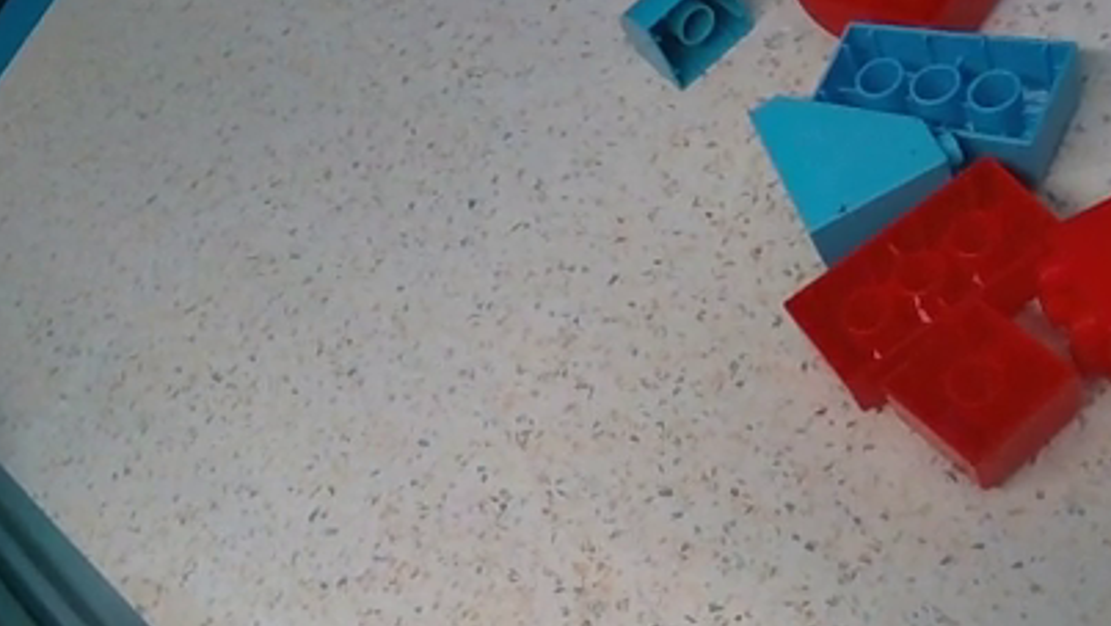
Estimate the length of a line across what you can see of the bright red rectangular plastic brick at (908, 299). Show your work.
Real size ≈ 6.3 cm
Opposite edges: (827, 360), (1040, 203)
Size in pixels = √((1040 - 827)² + (360 - 203)²) = 265 px
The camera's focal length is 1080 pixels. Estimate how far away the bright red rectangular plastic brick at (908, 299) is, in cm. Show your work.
Depth = focal length × real size / size in pixels = 1080 × 6.3 / 265 = 25.7 cm
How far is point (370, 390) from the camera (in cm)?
38.0
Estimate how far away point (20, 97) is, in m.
0.593
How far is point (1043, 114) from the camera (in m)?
0.270
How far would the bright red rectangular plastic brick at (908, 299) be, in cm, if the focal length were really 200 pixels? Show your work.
Depth = focal length × real size / size in pixels = 200 × 6.3 / 265 = 4.8 cm
